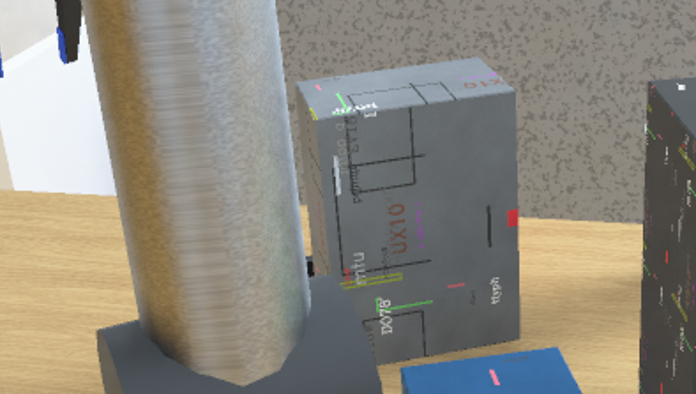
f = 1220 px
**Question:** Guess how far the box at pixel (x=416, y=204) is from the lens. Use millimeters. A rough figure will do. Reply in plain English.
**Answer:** The box at pixel (x=416, y=204) lies at roughly 657 mm from the camera.

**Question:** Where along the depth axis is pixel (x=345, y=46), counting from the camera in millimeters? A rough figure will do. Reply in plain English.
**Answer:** The range from the camera to pixel (x=345, y=46) is 1176 mm.

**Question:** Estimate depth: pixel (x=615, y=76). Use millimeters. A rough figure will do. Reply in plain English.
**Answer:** In this image, the depth of pixel (x=615, y=76) is roughly 1109 mm.

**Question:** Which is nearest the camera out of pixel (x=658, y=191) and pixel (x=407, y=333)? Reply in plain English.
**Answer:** Comparing pixel (x=658, y=191) with pixel (x=407, y=333), the nearer to the camera is pixel (x=658, y=191).

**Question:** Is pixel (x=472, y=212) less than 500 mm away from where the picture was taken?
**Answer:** No

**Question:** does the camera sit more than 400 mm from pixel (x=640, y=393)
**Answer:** Yes

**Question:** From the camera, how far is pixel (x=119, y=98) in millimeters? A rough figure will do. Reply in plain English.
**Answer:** Pixel (x=119, y=98) lies at roughly 304 mm from the camera.

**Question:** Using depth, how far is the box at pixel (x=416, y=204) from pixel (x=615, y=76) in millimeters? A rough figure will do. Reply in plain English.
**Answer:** The real-world distance between the box at pixel (x=416, y=204) and pixel (x=615, y=76) is approximately 510 mm.

